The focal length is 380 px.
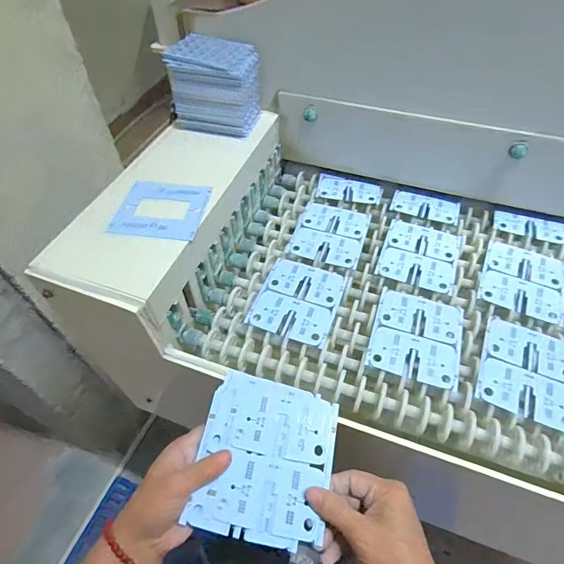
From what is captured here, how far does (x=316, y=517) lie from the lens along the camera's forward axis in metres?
0.335

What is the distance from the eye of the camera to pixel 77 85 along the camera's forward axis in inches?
27.53

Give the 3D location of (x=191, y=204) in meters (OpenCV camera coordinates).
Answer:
(-0.114, -0.098, 0.484)

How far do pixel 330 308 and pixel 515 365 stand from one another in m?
0.227

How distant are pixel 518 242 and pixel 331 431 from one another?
436 mm

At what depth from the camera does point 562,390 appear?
17.04 inches

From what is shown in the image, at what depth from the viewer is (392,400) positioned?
43.9 centimetres

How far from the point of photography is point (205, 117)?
578 mm

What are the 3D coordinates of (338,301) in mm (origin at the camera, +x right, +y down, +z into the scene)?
(75, 27, 509)

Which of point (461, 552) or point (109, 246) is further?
point (461, 552)

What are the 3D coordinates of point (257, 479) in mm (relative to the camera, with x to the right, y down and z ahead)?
(-22, 181, 353)

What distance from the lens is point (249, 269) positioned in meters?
0.567

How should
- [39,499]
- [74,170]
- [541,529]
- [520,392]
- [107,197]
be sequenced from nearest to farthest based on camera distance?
1. [520,392]
2. [107,197]
3. [74,170]
4. [541,529]
5. [39,499]

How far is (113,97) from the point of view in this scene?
2.508 ft

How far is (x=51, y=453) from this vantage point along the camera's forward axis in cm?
133.8

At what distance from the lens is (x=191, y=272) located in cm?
47.9

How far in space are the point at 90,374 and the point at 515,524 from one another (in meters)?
1.254

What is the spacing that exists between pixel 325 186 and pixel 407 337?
314 millimetres

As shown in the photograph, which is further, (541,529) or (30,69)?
(541,529)

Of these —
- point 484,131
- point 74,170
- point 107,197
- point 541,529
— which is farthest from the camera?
point 541,529

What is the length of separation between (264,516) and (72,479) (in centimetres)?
134.0

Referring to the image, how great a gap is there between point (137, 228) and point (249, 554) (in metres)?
0.570

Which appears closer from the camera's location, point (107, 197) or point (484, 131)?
point (107, 197)
